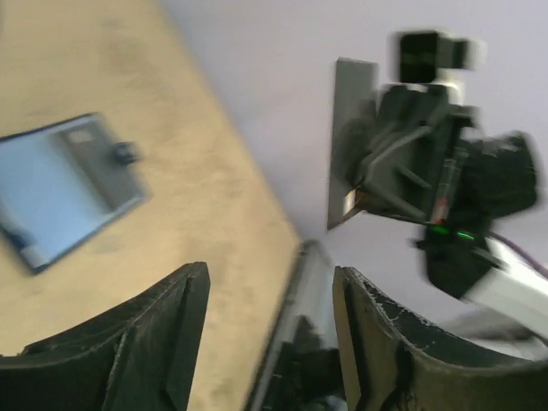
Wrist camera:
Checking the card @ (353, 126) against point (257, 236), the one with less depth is the card @ (353, 126).
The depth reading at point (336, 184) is eight inches.
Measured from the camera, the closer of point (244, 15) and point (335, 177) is point (335, 177).
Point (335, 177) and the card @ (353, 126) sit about one inch from each other.
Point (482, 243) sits thirteen inches from the camera.
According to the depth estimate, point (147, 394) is three inches from the camera.
